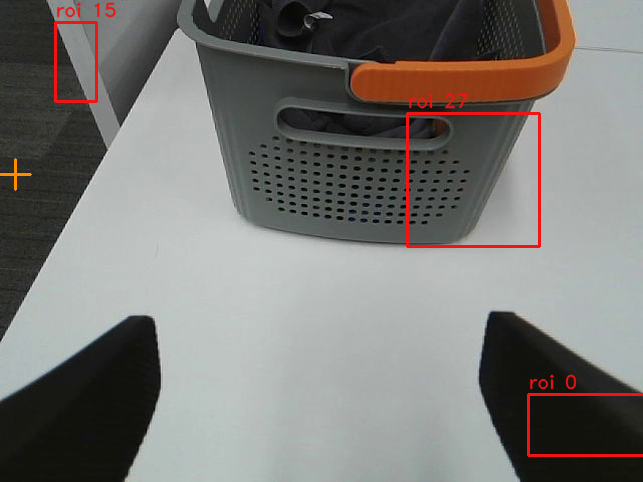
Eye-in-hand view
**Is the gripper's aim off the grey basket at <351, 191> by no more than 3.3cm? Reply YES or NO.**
NO

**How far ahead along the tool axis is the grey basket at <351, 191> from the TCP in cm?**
27.3cm forward.

